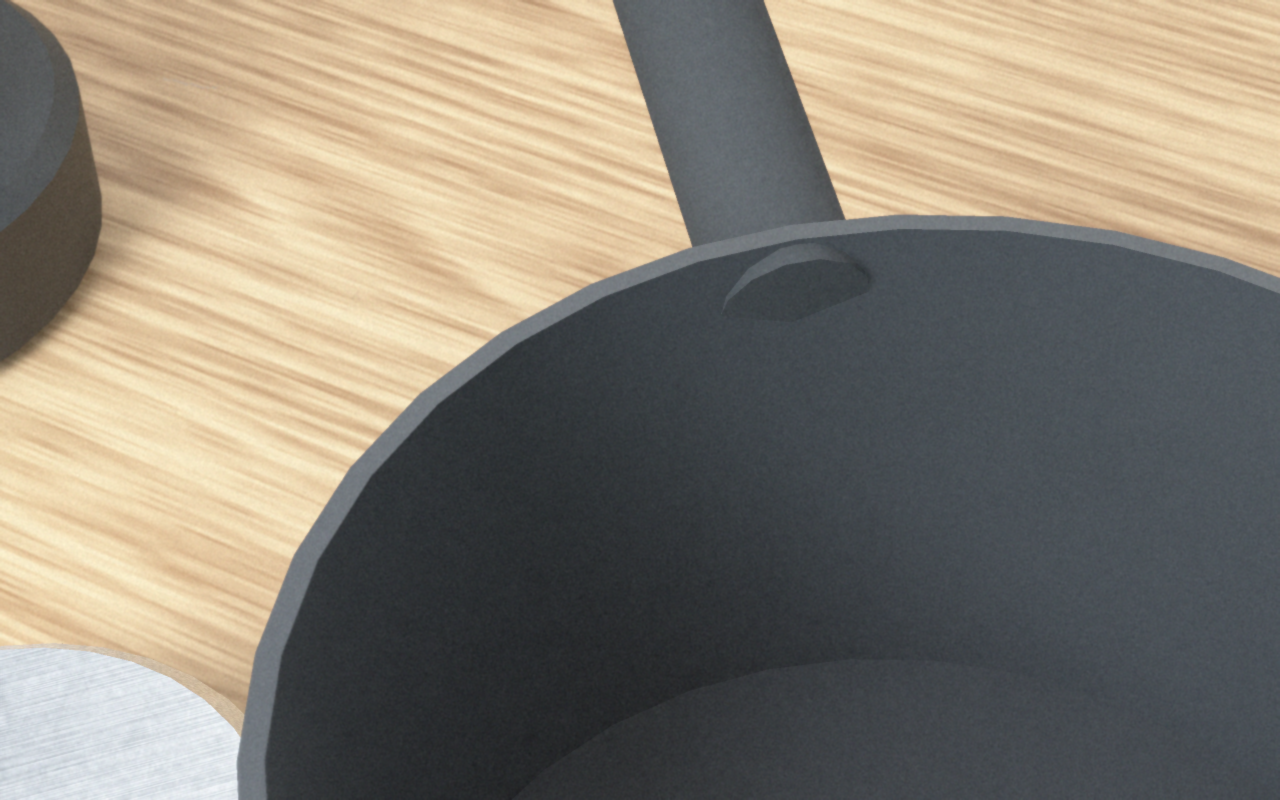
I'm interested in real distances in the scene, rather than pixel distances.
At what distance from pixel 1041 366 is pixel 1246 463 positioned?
32 mm

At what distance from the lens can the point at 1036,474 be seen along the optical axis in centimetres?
33.4

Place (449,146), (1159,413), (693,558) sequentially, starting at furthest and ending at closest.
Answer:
(449,146)
(693,558)
(1159,413)

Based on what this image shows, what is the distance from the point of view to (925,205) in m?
0.453

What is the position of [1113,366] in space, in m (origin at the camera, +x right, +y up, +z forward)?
(0.067, 0.005, 0.316)

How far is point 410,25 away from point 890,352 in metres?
0.209

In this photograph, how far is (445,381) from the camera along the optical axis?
282mm

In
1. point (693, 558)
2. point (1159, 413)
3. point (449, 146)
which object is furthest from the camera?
point (449, 146)

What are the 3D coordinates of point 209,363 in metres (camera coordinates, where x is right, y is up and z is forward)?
(-0.080, 0.007, 0.419)

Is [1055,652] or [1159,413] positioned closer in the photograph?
[1159,413]

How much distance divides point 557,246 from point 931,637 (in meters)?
0.123

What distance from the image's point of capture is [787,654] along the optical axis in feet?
1.192

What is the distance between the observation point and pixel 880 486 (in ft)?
1.111

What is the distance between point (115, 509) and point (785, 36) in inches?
7.37

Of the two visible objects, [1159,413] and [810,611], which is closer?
[1159,413]

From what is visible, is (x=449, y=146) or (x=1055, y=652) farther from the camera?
(x=449, y=146)

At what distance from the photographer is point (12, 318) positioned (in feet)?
1.346

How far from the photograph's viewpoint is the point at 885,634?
36.3cm

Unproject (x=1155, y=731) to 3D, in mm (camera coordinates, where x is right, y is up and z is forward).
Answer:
(82, -53, 357)

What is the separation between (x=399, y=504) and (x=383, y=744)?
3.8 cm

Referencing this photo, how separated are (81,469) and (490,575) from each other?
0.121 m

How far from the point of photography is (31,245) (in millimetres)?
407

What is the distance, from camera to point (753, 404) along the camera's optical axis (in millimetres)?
321
